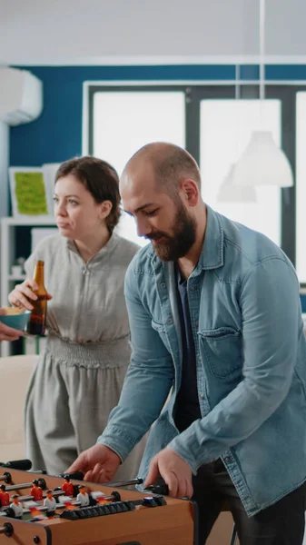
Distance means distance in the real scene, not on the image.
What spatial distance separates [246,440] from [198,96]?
4.39m

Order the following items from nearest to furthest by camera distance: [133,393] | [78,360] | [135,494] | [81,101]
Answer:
[135,494] < [133,393] < [78,360] < [81,101]

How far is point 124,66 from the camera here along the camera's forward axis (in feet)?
18.5

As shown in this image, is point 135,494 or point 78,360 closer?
point 135,494

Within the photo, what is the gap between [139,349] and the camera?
1.74 meters

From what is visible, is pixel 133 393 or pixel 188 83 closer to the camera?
pixel 133 393

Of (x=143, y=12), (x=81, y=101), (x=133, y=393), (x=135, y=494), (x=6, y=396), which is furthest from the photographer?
(x=81, y=101)

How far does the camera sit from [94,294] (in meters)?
2.17

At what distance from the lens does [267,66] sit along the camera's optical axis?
2410 mm

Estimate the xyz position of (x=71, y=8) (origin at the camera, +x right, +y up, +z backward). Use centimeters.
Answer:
(-48, 156, -466)

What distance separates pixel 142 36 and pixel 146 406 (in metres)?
3.52

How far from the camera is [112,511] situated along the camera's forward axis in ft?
4.14

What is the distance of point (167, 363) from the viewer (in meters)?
1.73

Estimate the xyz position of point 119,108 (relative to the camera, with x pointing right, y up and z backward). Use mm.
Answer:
(-246, 1198, -5758)

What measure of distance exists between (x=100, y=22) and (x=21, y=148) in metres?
1.35

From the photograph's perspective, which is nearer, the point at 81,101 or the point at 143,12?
the point at 143,12

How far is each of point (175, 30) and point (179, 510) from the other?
146 inches

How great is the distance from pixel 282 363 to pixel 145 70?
14.7 feet

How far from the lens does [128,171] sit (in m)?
1.59

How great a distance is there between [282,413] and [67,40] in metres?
3.66

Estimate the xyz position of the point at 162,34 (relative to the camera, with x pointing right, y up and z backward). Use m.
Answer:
(0.05, 1.41, -4.66)

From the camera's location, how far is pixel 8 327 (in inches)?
88.0

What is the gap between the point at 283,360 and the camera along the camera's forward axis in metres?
1.47
